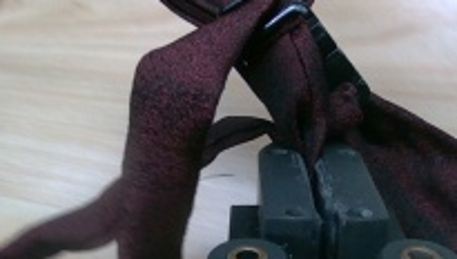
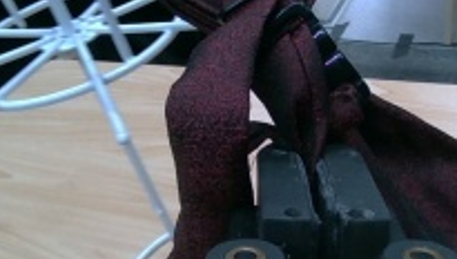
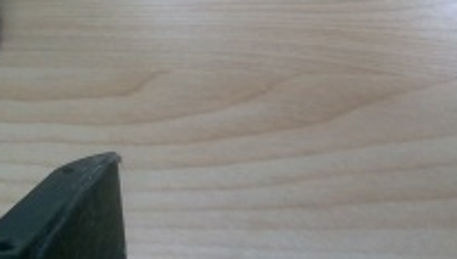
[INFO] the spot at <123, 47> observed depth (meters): 0.21
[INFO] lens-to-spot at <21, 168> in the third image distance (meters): 0.19
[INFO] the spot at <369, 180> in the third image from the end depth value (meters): 0.09
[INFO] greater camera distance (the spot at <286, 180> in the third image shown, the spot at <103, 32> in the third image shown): spot at <103, 32> in the third image shown
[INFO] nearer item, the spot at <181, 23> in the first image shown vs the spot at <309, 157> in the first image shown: spot at <309, 157> in the first image shown
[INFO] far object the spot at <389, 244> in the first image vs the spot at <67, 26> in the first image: spot at <67, 26> in the first image
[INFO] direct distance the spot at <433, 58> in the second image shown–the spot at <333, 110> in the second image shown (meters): 1.54
